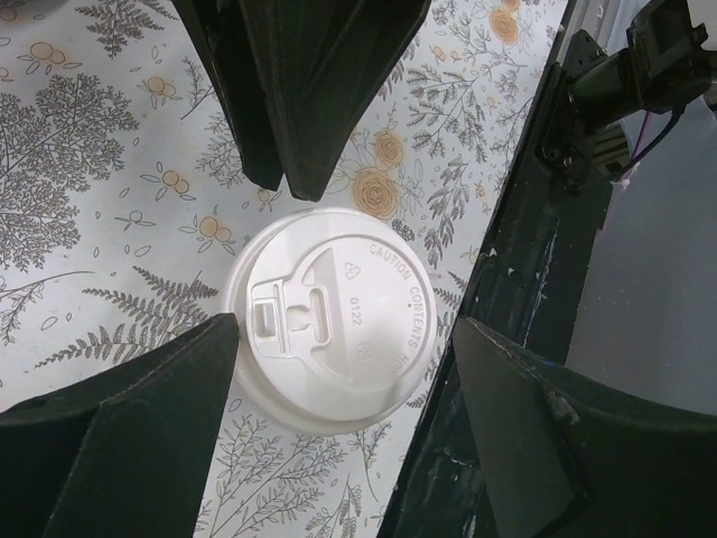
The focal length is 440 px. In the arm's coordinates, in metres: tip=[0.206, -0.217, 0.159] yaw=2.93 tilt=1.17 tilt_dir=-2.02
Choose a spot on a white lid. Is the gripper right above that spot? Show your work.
White lid: pixel (337, 303)
Going straight down, the gripper lands at: (332, 329)
Gap right in the image ~ 0.003 m
Gap up in the image ~ 0.010 m
Image right, in the arm's axes = (cos(yaw), sin(yaw)) = (cos(2.93), sin(2.93)) = (-0.978, 0.210)
Image up, in the arm's axes = (-sin(yaw), cos(yaw)) = (-0.210, -0.978)
Move = gap right * image right + gap up * image up = 0.003 * (-0.978, 0.210) + 0.010 * (-0.210, -0.978) = (-0.005, -0.009) m
Goal = tip + move = (0.206, -0.217) + (-0.005, -0.009) = (0.201, -0.226) m
Distance to move = sqrt((-0.005)**2 + (-0.009)**2) = 0.010 m
Lined up (within 0.02 m)? 0.010 < 0.02, so yes
